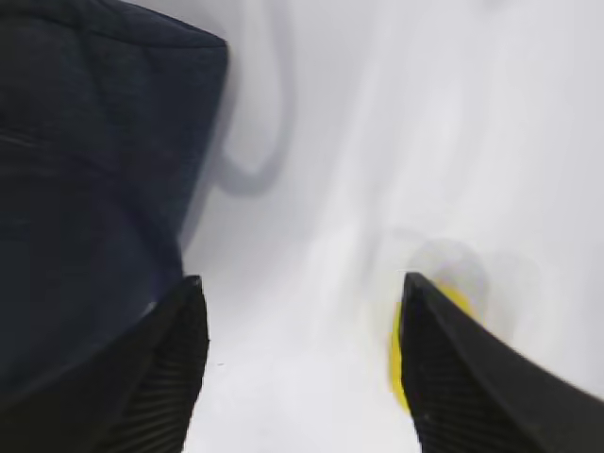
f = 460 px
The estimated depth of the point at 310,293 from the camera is 35.6 centimetres.
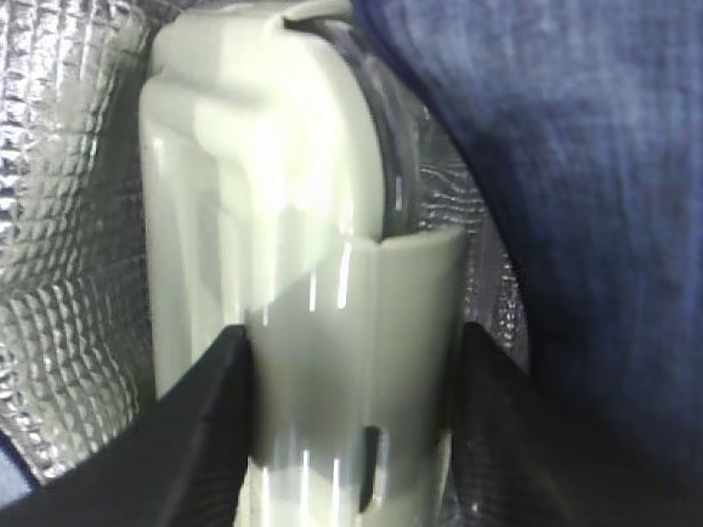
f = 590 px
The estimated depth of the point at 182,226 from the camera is 13.0 centimetres.
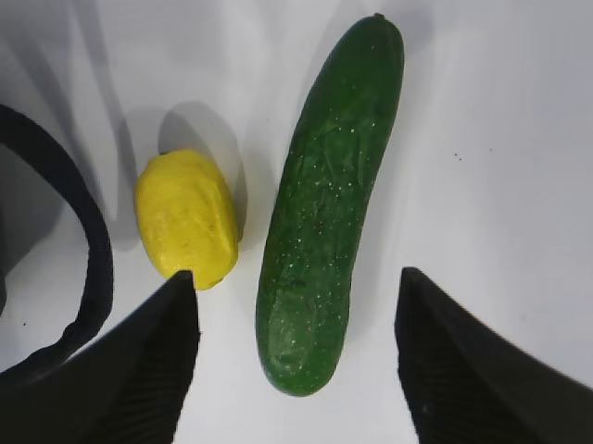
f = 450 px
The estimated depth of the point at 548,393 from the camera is 6.7 centimetres.
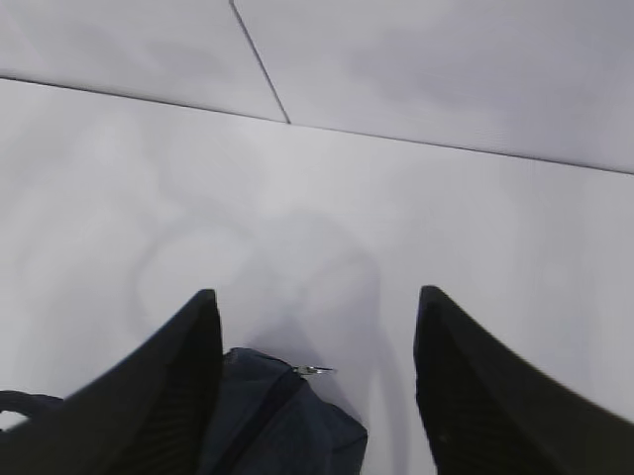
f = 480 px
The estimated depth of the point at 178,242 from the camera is 46.6 centimetres.
